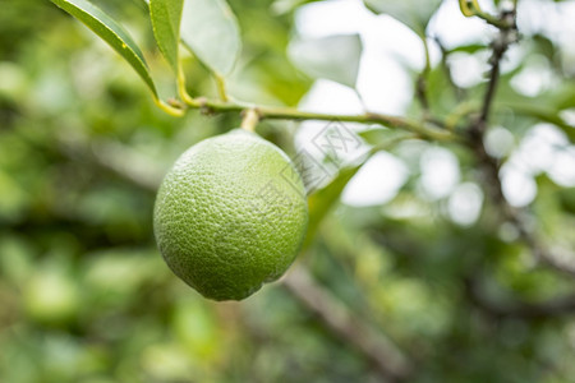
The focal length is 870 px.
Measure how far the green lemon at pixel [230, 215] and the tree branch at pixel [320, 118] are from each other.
6 centimetres
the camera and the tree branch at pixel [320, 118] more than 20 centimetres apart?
yes
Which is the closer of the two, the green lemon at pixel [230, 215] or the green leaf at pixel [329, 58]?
the green lemon
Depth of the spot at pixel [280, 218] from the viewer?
35 centimetres
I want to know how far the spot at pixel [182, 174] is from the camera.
35 centimetres
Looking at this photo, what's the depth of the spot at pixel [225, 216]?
34 centimetres
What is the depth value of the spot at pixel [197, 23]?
39 centimetres
